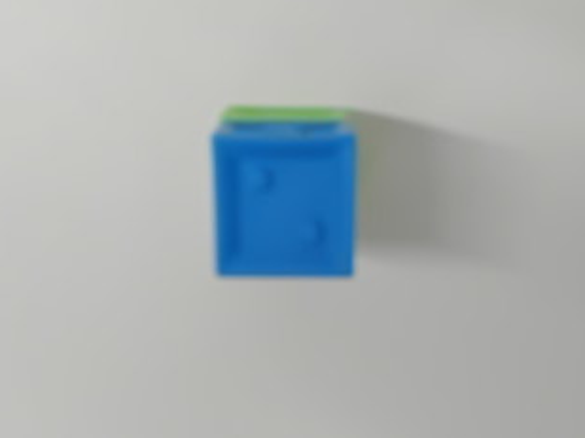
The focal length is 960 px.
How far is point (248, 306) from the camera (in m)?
0.469
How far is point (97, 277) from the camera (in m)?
0.465
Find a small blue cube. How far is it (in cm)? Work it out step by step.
Location: (281, 160)
Endpoints: (216, 192), (354, 192)
Span in pixels = 354 - 216 = 138 px
Real span ≈ 5.1 cm
Depth = focal length · real span / span in pixels = 960 · 5.1 / 138 = 35.5 cm
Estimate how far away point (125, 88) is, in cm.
44.1
